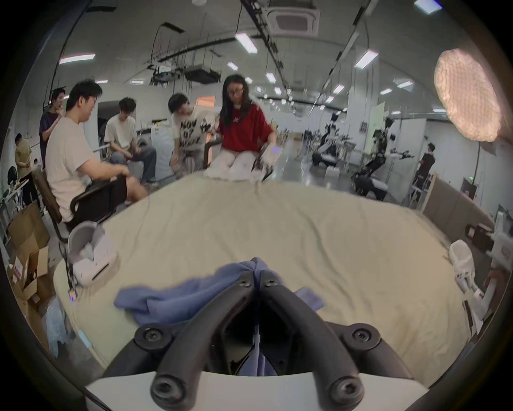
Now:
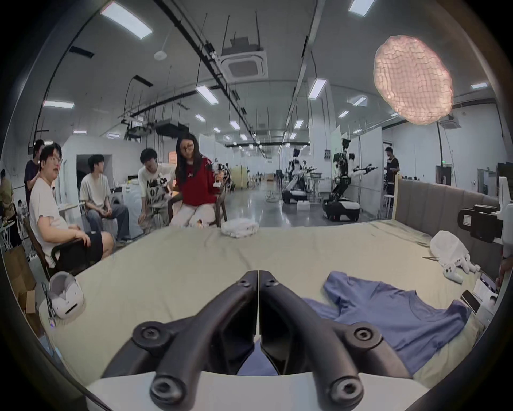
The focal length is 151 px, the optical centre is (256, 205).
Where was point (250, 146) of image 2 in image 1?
[282, 101]
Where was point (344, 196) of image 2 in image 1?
[375, 173]
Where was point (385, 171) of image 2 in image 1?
[419, 163]
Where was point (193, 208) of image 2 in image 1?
[234, 154]
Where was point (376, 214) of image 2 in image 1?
[400, 202]
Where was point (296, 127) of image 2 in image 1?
[335, 91]
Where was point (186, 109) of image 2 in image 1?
[219, 57]
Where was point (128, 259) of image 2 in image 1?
[169, 202]
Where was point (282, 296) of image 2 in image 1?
on the gripper
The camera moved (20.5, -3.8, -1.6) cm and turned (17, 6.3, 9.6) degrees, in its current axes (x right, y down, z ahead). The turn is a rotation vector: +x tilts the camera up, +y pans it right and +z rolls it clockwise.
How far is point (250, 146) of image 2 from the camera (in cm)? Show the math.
In image 1: (282, 101)
Lens distortion: too large to triangulate
Depth ≈ 737.2 cm
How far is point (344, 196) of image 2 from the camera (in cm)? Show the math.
In image 1: (375, 173)
Lens distortion: too large to triangulate
Depth ≈ 400.3 cm
